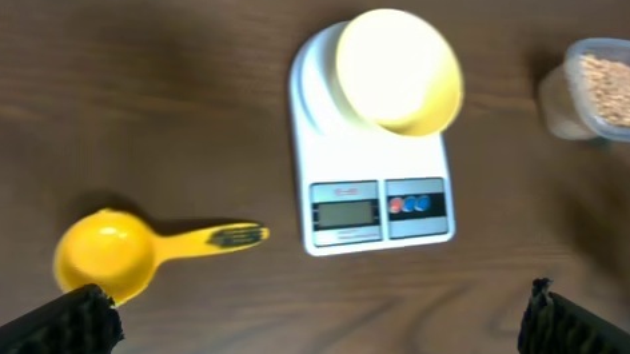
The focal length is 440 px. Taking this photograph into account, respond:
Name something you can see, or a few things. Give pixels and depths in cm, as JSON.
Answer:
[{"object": "yellow scoop", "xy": [107, 250], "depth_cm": 31.8}]

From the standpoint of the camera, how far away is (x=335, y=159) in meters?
0.388

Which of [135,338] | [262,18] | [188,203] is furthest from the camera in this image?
[262,18]

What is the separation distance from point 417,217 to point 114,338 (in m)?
0.341

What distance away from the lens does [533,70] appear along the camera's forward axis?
1.755 feet

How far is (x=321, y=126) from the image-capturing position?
1.251ft

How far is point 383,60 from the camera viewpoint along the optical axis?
0.399 m

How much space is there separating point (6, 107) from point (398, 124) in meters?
0.318

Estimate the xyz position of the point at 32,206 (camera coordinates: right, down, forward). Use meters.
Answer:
(-0.210, 0.022, 0.325)

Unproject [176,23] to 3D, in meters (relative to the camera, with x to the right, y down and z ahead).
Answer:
(-0.127, -0.141, 0.395)

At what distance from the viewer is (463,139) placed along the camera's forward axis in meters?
0.472

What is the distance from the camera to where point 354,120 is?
1.183ft

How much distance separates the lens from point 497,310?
0.435 metres

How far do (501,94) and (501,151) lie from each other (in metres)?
0.073

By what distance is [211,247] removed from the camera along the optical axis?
34.8 cm

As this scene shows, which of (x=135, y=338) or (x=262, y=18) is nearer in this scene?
(x=135, y=338)

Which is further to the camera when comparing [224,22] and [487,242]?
[487,242]

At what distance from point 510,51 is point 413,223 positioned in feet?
0.917
